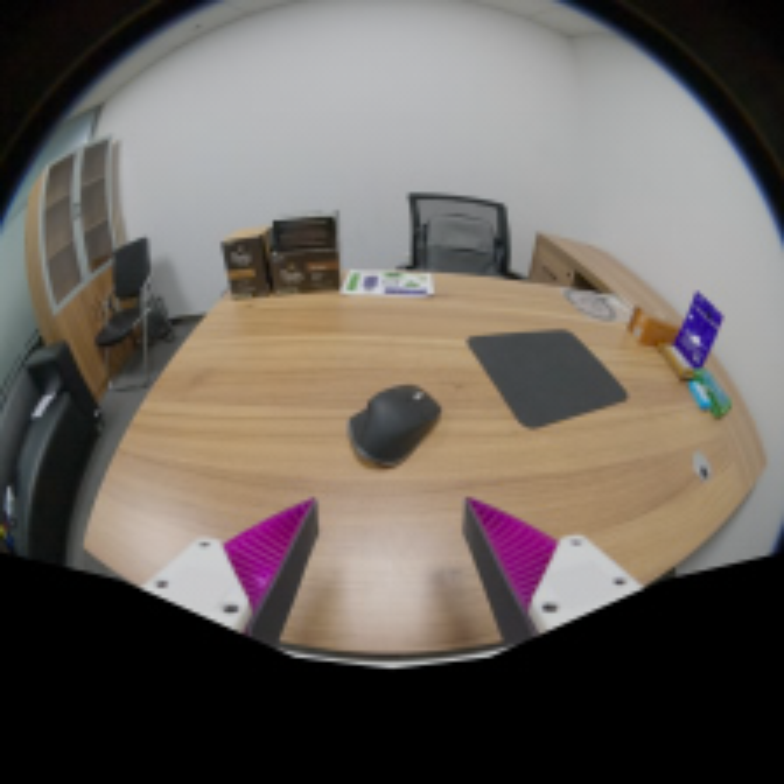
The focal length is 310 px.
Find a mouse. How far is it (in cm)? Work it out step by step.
Position in the image: (397, 421)
Endpoints: (371, 403), (416, 447)
Size in pixels = sqrt((416 - 371)**2 + (447 - 403)**2) = 63 px
Real size ~ 6.9 cm
Distance = focal length * real size / size in pixels = 310 * 6.9 / 63 = 34.0 cm
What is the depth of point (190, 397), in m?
0.389
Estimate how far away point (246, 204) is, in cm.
146.7
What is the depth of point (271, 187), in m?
1.411
